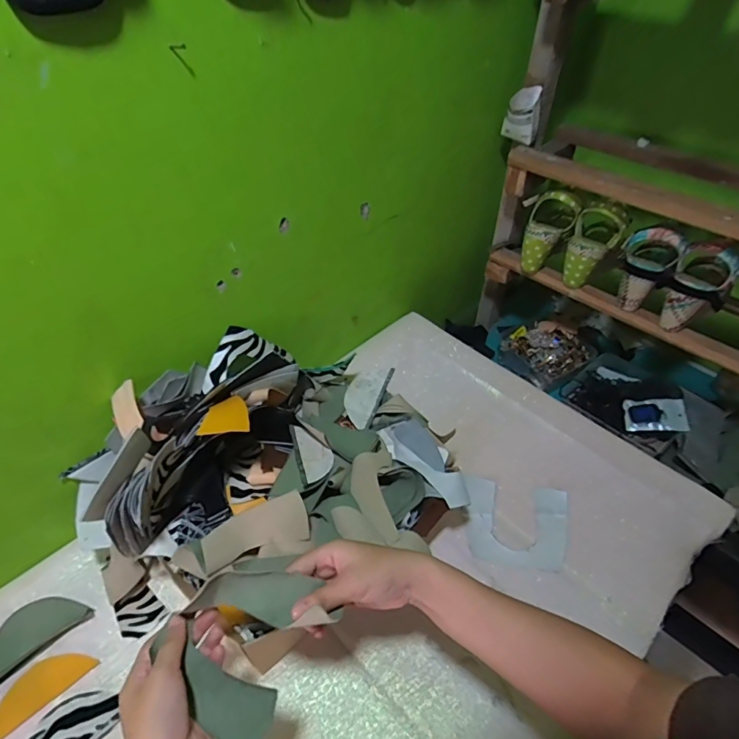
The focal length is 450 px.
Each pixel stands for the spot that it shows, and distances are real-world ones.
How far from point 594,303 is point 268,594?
70.6 centimetres

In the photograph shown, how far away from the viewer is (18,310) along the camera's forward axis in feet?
1.419

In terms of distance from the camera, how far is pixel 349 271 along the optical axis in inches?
29.62

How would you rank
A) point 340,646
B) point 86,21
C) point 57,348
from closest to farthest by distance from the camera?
point 86,21 → point 57,348 → point 340,646

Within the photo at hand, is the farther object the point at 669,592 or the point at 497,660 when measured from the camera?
the point at 669,592

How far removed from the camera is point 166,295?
54.2 cm

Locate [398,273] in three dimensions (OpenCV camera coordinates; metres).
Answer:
(0.055, -0.182, 0.858)

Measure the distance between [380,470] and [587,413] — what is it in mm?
493

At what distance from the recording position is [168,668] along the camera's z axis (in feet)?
1.138

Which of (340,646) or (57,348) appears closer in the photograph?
(57,348)

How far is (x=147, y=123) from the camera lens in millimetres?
428

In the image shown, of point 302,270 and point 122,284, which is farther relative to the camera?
point 302,270

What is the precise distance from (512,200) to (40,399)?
0.796m

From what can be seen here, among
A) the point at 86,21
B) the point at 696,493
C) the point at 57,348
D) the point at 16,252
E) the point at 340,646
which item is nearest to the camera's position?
the point at 86,21

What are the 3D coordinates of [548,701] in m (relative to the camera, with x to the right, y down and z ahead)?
(0.141, 0.261, 0.356)

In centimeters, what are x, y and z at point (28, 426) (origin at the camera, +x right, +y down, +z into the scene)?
(-37.4, 6.2, 49.5)

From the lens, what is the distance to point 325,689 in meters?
0.502

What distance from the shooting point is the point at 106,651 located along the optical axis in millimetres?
523

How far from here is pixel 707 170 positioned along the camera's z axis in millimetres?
679

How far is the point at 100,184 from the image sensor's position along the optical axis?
432 millimetres

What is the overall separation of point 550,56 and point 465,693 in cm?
90.0

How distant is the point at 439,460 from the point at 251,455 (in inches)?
9.53

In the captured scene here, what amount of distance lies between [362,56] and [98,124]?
328 mm
